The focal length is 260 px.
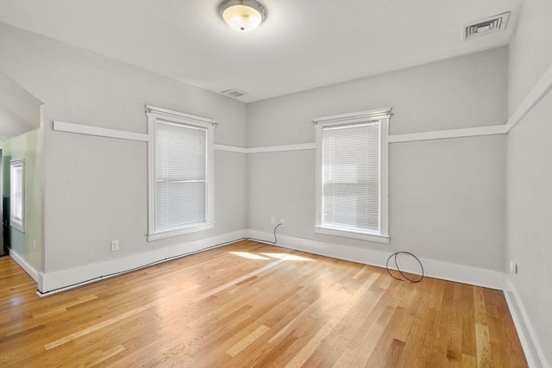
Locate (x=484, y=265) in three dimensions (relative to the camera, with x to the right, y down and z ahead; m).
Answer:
(2.50, 0.97, 3.12)

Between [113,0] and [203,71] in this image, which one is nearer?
[113,0]

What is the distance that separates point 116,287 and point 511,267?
14.3 ft

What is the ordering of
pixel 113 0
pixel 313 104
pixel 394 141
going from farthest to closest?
1. pixel 313 104
2. pixel 394 141
3. pixel 113 0

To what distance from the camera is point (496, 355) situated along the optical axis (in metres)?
1.93

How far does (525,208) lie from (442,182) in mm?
1250

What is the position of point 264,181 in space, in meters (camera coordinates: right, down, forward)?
(-0.23, -0.05, 5.21)

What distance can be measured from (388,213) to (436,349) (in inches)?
78.1

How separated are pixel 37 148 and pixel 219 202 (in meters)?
2.66

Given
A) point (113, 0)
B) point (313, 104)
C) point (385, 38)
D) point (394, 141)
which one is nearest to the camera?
point (113, 0)

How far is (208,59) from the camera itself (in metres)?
3.39

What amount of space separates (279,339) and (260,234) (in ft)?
10.4

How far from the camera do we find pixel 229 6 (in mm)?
2258

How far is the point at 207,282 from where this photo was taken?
3266 mm

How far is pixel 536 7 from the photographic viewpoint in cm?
189

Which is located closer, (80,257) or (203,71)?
(80,257)

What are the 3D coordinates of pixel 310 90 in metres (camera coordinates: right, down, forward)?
(0.61, -1.63, 4.55)

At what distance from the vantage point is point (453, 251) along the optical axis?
330cm

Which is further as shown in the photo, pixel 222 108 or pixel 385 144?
pixel 222 108

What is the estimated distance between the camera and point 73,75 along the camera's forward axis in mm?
3096

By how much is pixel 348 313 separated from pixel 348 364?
0.73 metres

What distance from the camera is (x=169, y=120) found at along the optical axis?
407 centimetres

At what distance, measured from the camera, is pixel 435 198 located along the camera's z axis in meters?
3.42
